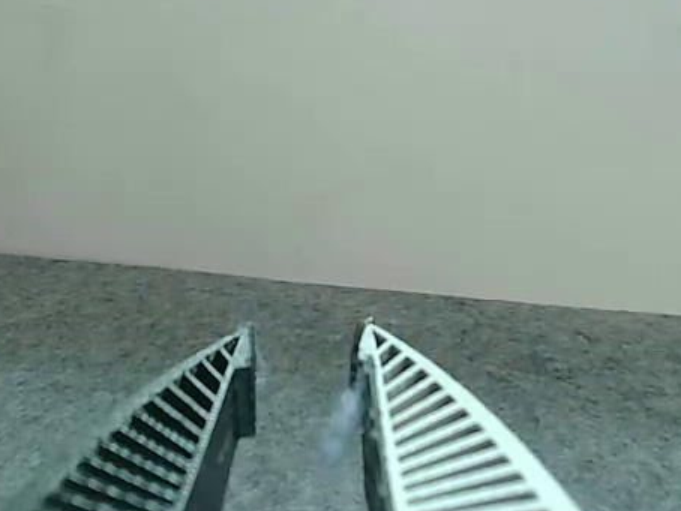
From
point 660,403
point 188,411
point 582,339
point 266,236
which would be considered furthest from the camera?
point 266,236

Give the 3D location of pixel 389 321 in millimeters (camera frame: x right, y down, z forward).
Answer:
(26, 35, 360)

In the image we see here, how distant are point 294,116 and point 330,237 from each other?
7.3 cm

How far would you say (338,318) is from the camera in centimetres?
36.2

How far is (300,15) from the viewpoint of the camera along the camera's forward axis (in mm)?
334

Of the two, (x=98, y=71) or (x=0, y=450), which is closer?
(x=0, y=450)

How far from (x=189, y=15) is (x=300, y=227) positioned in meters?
0.13

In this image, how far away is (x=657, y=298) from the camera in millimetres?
375

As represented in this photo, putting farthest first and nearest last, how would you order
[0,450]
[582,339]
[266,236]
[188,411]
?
[266,236]
[582,339]
[0,450]
[188,411]

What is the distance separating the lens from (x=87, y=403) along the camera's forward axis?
0.964 feet

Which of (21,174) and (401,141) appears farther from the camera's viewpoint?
(21,174)

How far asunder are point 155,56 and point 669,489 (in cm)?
30.5

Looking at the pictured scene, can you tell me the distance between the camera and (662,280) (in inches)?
14.58

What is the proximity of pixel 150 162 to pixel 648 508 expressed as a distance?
11.43 inches

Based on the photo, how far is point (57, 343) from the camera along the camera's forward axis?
1.095 ft

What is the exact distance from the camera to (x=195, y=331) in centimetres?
34.7

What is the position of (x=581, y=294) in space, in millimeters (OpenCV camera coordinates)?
(130, 21, 380)

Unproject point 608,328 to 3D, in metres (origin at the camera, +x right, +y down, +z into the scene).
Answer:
(0.137, 0.038, 0.361)

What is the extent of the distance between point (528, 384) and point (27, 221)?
1.000 ft

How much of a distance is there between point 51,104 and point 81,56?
3.5 cm

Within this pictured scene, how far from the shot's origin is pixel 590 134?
1.122 ft

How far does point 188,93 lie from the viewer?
0.36 metres
